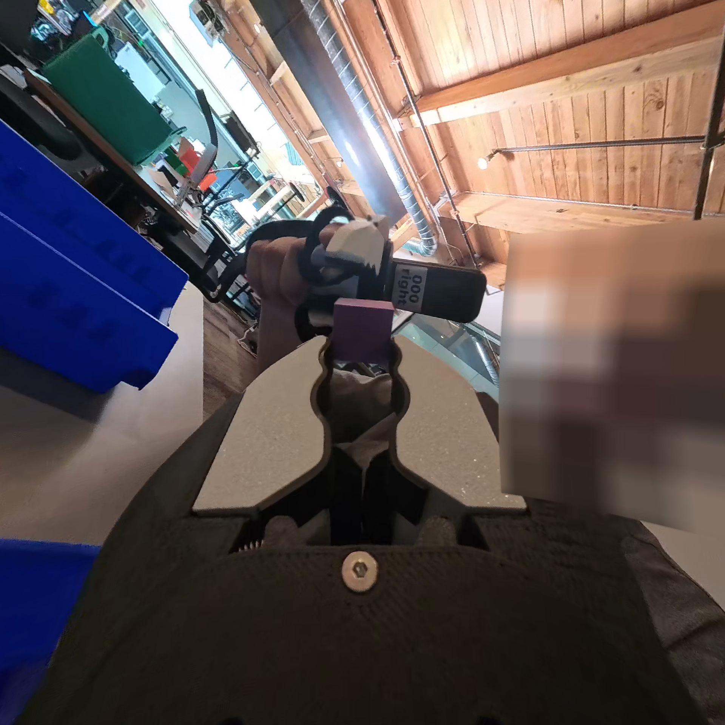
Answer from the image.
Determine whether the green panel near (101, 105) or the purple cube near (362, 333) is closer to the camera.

The purple cube

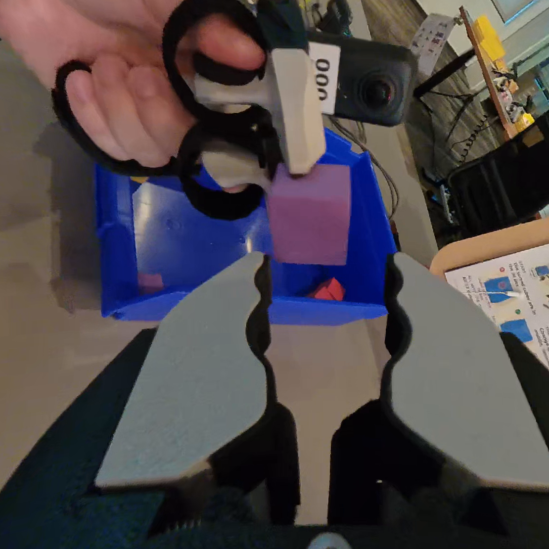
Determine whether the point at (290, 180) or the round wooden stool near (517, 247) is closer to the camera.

The point at (290, 180)

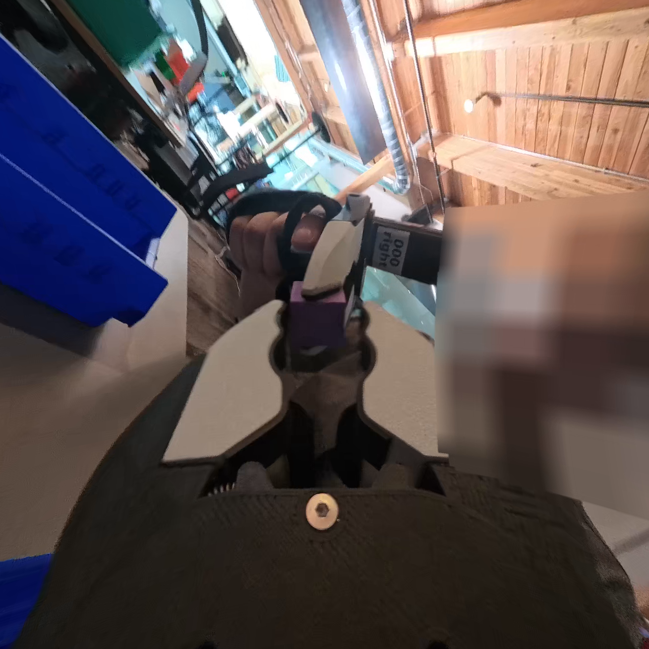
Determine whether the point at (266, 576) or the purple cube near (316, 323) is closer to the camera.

The point at (266, 576)

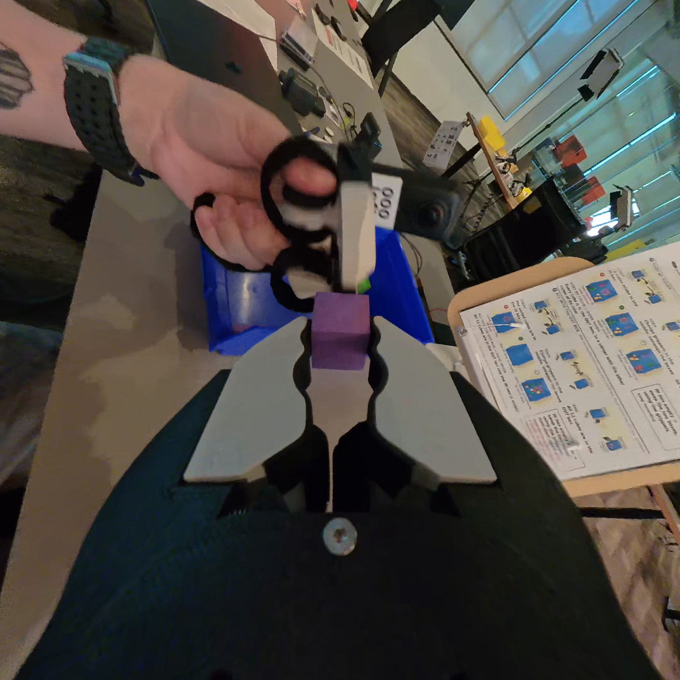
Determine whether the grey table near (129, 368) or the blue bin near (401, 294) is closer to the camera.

The grey table

